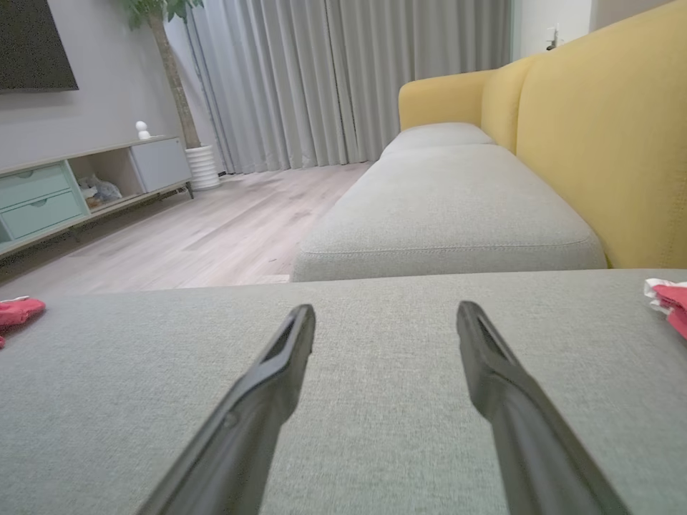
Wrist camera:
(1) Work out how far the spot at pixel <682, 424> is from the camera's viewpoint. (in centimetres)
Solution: Roughly 17.5 cm from the viewpoint.
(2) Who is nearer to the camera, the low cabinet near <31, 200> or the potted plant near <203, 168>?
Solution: The low cabinet is closer to the camera.
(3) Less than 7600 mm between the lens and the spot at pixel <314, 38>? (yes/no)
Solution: yes
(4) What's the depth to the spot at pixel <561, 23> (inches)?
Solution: About 67.6 in from the camera.
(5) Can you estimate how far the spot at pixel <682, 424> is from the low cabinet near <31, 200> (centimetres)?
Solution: approx 255.4 cm
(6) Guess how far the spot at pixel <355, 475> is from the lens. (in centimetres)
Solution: About 18.6 cm.
